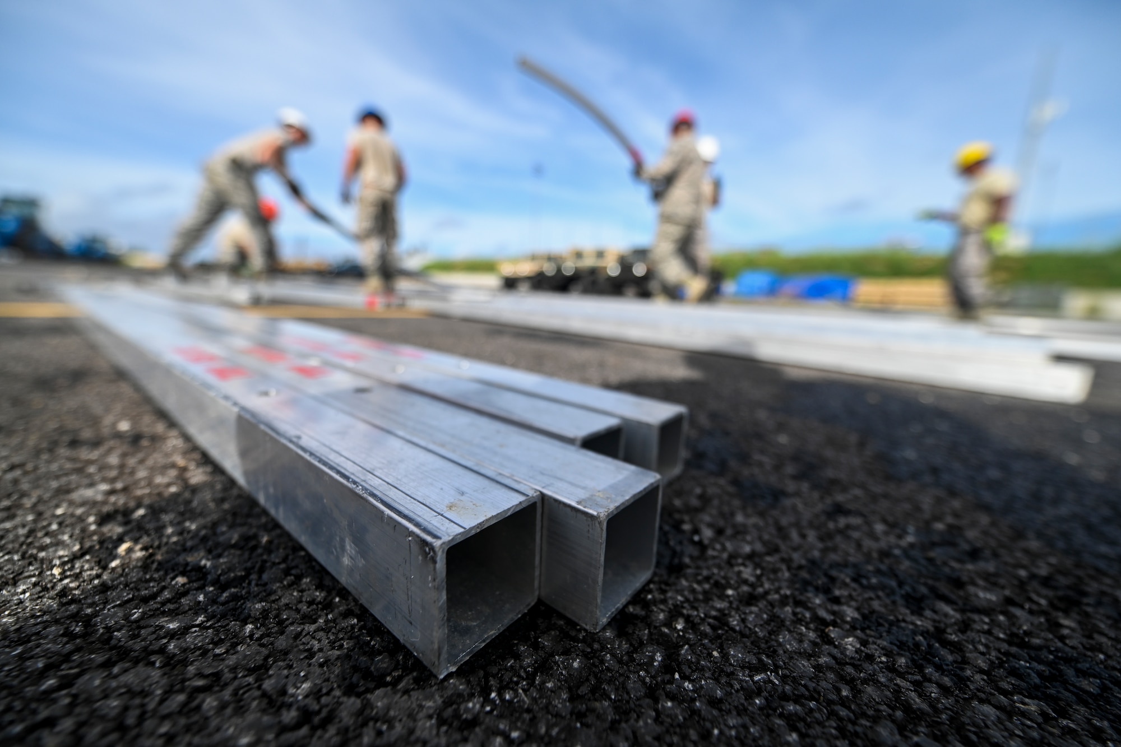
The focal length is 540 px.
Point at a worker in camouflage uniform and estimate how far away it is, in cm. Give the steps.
Position in the image: (677, 210)
Edges: (679, 114), (681, 297)
Apparent span = √((681 − 679)² + (297 − 114)²) = 183 px
Physical span ≈ 162.1 cm
Depth = focal length × physical span / apparent span = 540 × 162.1 / 183 = 478.3 cm
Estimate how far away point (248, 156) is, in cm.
428.2
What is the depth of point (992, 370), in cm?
255.7
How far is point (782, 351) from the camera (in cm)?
294.5
